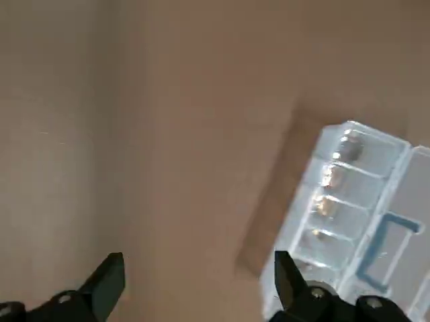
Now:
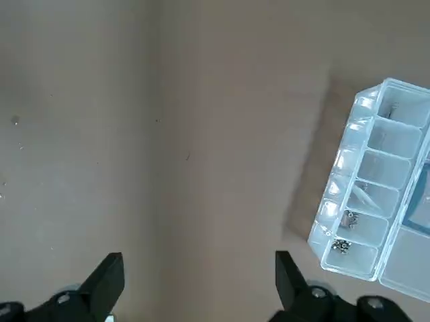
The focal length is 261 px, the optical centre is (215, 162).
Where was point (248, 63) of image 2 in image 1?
[208, 84]
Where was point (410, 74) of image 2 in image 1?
[384, 110]
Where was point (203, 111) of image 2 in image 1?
[156, 132]
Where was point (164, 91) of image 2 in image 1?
[115, 108]
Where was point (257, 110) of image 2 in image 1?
[214, 136]
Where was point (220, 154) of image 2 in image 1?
[171, 180]
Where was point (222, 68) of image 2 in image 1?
[179, 88]
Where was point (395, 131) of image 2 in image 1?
[357, 176]
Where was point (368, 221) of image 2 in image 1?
[319, 269]
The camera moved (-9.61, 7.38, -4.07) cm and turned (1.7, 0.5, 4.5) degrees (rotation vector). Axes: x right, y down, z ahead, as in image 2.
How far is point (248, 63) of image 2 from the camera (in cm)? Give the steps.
Match in image 1: (208, 84)
Lens distortion: small
Corrected for the turn = (208, 84) rotated by (-1.7, -0.5, -4.5) degrees = (200, 93)
Disparity in x = 200 - 248 = -48 px
Pixels from centre = 200 - 215 = -15 px
Depth = (focal length * move right - pixels from centre * move ahead) / disparity = (261 * (-9.61) - (-15) * (-4.07)) / (-48) = (-2508.21 - 61.05) / (-48) = -2569.26 / (-48) = 53.5 cm
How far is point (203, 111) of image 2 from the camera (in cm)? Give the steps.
Match in image 1: (156, 132)
Lens distortion: small
Corrected for the turn = (156, 132) rotated by (-1.7, -0.5, -4.5) degrees = (152, 145)
Disparity in x = 152 - 203 = -51 px
Pixels from centre = 152 - 215 = -63 px
Depth = (focal length * move right - pixels from centre * move ahead) / disparity = (261 * (-9.61) - (-63) * (-4.07)) / (-51) = (-2508.21 - 256.41) / (-51) = -2764.62 / (-51) = 54.2 cm
